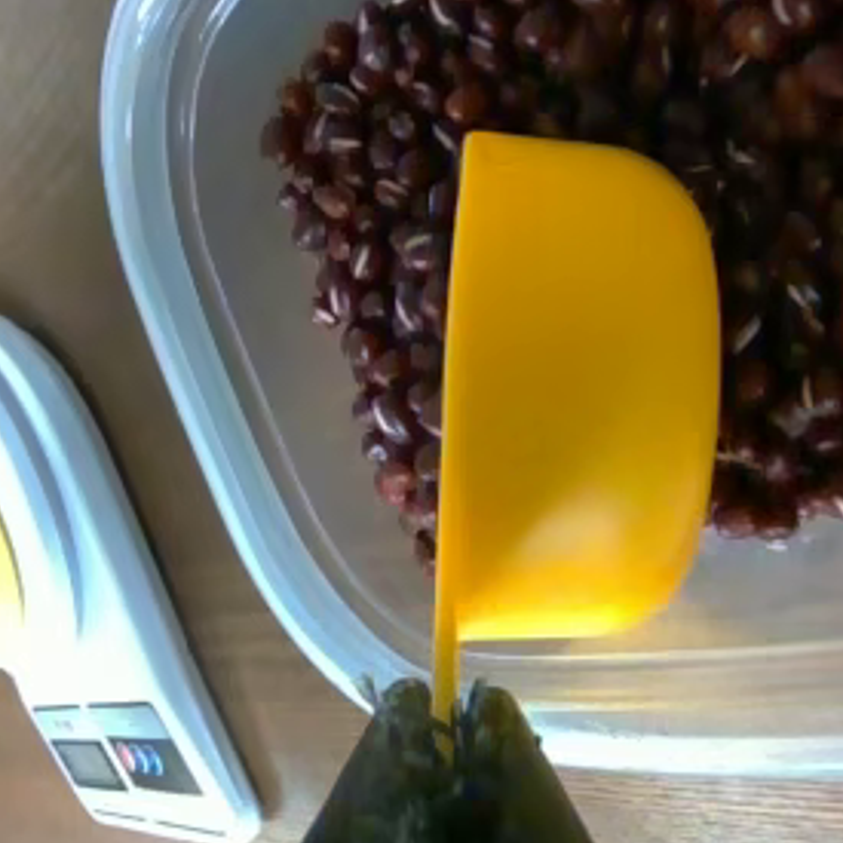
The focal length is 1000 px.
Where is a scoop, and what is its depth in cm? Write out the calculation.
Pixel: (583, 354)
Edge pixels: (569, 635), (593, 145)
Apparent span = sqrt((593 - 569)^2 + (635 - 145)^2) = 491 px
True span: about 5.4 cm
Distance = focal length * true span / apparent span = 1000 * 5.4 / 491 = 11.0 cm
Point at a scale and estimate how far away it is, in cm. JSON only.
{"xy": [93, 657], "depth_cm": 36.5}
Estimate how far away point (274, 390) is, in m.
0.16
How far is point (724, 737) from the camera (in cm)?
10.0
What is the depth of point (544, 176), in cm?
10.9
